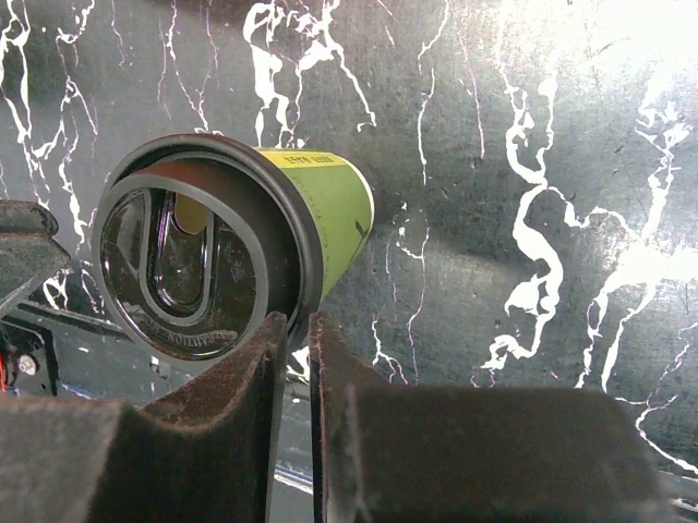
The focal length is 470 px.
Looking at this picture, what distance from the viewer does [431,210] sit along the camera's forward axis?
0.244 m

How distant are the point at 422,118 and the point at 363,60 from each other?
41mm

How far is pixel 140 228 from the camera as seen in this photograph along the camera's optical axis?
153mm

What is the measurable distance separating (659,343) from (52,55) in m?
0.391

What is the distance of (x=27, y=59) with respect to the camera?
31.1 centimetres

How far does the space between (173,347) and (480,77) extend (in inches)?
6.91

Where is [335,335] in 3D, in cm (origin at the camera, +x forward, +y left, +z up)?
(12.1, 0.4, -1.9)

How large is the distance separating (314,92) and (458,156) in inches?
3.22

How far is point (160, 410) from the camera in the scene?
0.070 m

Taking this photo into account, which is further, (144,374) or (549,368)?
(144,374)

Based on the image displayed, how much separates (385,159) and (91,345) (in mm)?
292

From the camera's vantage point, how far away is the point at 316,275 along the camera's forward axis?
0.153m

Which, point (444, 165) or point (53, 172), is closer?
point (444, 165)

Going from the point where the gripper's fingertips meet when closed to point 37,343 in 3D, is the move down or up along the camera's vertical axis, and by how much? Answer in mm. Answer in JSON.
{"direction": "down", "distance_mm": 52}

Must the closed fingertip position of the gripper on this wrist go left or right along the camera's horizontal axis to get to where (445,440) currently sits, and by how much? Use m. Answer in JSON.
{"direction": "right", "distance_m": 0.024}

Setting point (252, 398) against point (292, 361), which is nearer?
point (252, 398)

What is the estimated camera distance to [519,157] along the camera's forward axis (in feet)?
0.732

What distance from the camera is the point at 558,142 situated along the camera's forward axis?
21.6 cm

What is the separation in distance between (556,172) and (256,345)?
6.69 inches

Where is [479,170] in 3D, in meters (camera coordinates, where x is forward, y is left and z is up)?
(0.231, -0.062, 0.044)

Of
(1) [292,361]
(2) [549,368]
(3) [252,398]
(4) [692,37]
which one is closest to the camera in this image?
(3) [252,398]

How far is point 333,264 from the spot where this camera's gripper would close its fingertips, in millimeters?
33

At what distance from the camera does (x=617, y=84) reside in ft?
0.664

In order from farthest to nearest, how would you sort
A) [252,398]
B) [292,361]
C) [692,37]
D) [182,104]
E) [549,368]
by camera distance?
[292,361] > [182,104] > [549,368] > [692,37] > [252,398]

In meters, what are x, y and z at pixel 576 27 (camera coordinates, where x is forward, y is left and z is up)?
(0.202, -0.094, 0.097)

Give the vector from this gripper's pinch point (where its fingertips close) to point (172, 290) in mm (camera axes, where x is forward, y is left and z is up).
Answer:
(11, 43, 9)

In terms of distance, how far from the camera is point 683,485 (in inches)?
9.38
